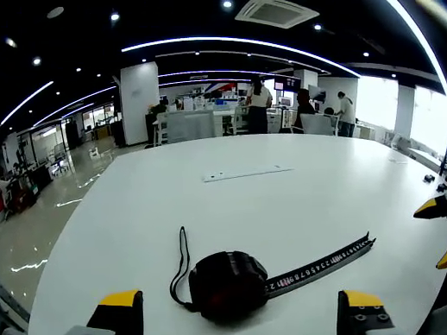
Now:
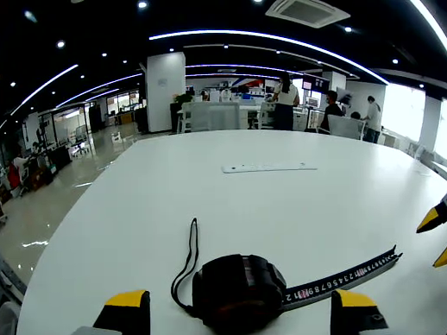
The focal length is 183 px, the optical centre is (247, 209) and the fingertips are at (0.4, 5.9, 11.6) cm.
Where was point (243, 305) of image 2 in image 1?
[232, 293]
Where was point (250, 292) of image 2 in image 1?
[237, 280]
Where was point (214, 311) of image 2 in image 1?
[208, 301]
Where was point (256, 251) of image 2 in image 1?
[240, 248]
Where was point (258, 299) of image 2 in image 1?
[244, 286]
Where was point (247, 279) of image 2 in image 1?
[233, 270]
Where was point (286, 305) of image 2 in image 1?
[271, 292]
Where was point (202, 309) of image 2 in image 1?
[199, 301]
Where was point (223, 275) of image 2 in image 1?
[213, 269]
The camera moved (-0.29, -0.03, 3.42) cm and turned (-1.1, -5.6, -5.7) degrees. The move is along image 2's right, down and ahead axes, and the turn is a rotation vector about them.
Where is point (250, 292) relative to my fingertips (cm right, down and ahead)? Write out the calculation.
Same point in image 1: (237, 280)
Lens distortion: small
Corrected for the turn = (237, 280) rotated by (1.1, 5.6, 5.7) degrees = (248, 275)
Disparity in y = 275 - 292 = -17 px
Pixels from centre = 275 - 209 = 66 px
Depth = (focal length · move down - pixels from centre · move ahead) / disparity = (183 · (-0.03) - 66 · 3.42) / (-17) = (-5.49 - 225.72) / (-17) = -231.21 / (-17) = 13.6 cm
Right of the camera ≈ 0.2 cm
Down from the camera ≈ 6.7 cm
Offset = (right, down, depth) - fingertips = (0.2, 6.7, 13.6) - (0.4, 5.9, 11.6) = (-0.2, 0.8, 2.0) cm
Between the fingers? no
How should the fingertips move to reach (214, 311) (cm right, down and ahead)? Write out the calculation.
Same point in image 1: (208, 301)
Lens distortion: too large to triangulate
Depth by eye ≈ 13.5 cm
Right of the camera ≈ -2.8 cm
Down from the camera ≈ 8.6 cm
Offset = (right, down, depth) - fingertips = (-2.8, 8.6, 13.5) - (0.4, 5.9, 11.6) = (-3.2, 2.7, 1.9) cm
Between the fingers? no
